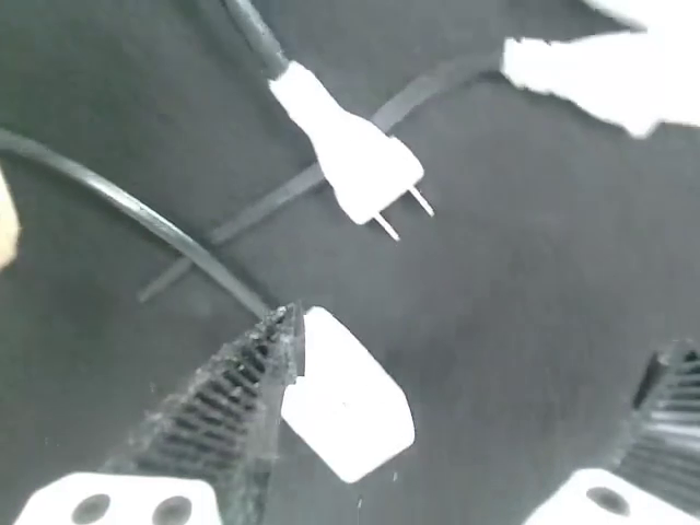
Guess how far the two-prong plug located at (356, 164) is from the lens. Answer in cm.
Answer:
I'd say 14.1 cm.
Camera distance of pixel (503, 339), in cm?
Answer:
Around 17.5 cm.
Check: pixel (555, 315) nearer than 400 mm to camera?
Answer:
yes
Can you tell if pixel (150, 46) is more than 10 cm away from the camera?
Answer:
yes
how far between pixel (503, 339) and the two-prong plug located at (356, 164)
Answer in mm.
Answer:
Straight line: 84 mm.
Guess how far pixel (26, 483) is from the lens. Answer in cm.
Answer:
Looks like 18.8 cm.
